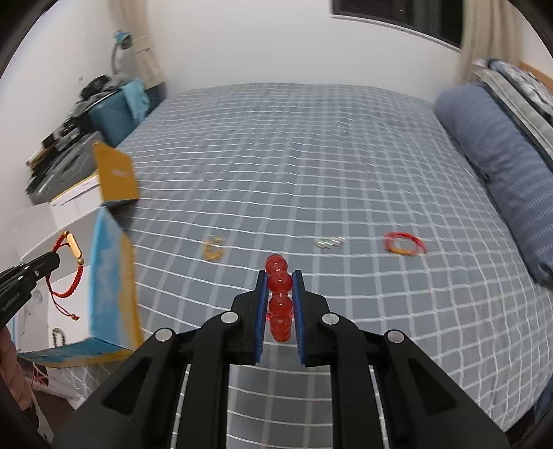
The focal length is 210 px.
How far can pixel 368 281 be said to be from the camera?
29.8 centimetres

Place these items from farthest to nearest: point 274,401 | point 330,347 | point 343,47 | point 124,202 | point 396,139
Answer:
point 343,47
point 396,139
point 124,202
point 274,401
point 330,347

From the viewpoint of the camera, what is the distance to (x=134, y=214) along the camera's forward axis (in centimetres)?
42.2

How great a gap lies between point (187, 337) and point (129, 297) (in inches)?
11.78

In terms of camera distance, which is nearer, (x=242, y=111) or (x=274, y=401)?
(x=274, y=401)

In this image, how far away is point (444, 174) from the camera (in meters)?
0.492

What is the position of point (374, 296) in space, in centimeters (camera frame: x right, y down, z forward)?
(13.5, 10.5, 28.0)

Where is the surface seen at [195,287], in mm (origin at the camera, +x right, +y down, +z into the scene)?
(-134, 96, 302)

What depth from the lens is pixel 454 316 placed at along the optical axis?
9.25 inches

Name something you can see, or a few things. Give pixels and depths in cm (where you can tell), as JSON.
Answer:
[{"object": "red bead bracelet", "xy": [278, 281]}, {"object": "checked bedspread", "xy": [311, 155], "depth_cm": 54.5}]

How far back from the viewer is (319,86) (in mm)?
847

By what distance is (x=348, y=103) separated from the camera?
74.3 centimetres

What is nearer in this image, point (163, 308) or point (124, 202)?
point (163, 308)

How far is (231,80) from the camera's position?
918 mm

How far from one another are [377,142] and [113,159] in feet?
2.379

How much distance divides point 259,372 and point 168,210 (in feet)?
1.224

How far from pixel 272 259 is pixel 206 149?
59.0cm

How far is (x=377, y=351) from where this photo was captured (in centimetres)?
5.9
